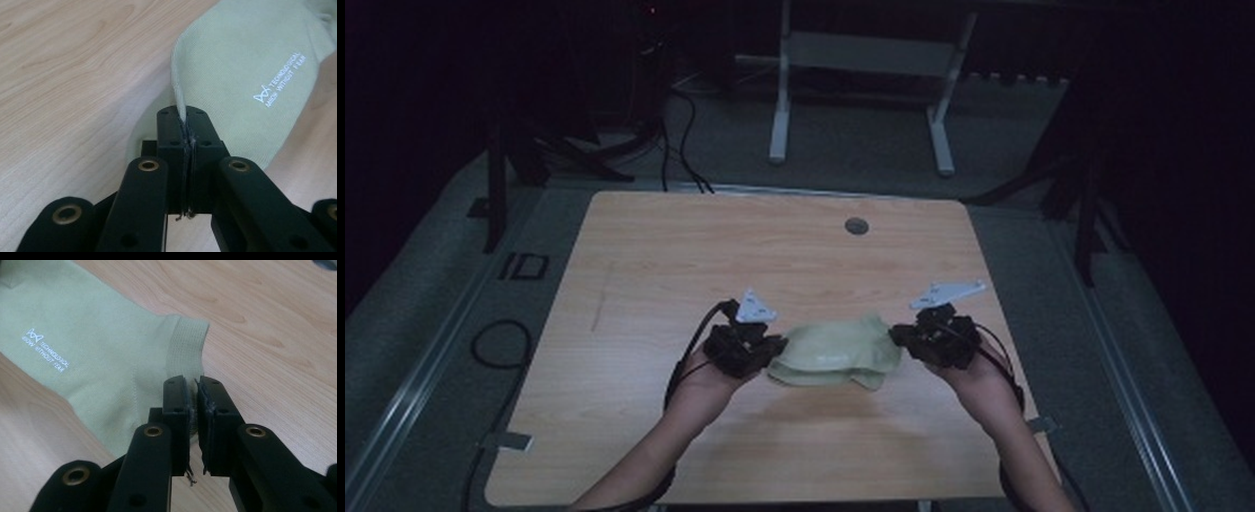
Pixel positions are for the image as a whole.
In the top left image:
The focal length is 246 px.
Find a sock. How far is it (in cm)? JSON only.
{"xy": [256, 69], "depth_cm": 12.5}
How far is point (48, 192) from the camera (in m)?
0.179
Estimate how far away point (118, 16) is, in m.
0.275
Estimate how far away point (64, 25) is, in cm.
26.0
